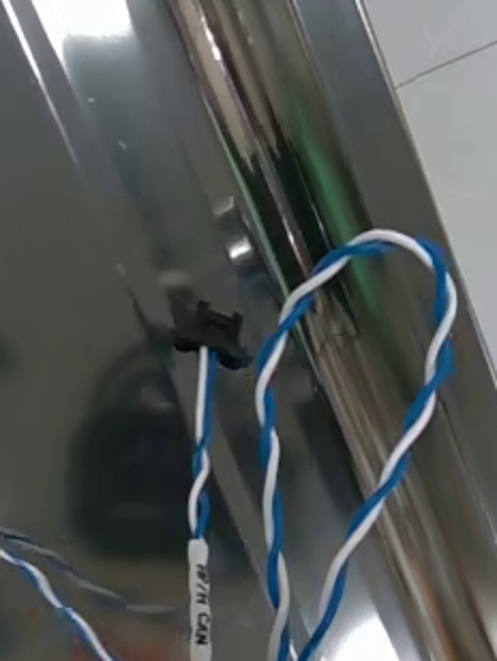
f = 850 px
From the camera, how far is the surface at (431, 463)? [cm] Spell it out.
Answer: seventeen centimetres
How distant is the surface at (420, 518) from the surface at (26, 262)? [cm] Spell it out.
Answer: ten centimetres
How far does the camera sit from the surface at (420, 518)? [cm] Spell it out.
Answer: eighteen centimetres
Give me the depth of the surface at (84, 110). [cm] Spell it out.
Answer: eighteen centimetres
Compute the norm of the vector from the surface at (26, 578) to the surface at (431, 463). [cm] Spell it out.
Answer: nine centimetres
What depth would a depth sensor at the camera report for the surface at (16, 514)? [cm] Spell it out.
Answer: eighteen centimetres
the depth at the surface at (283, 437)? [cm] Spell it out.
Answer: nineteen centimetres
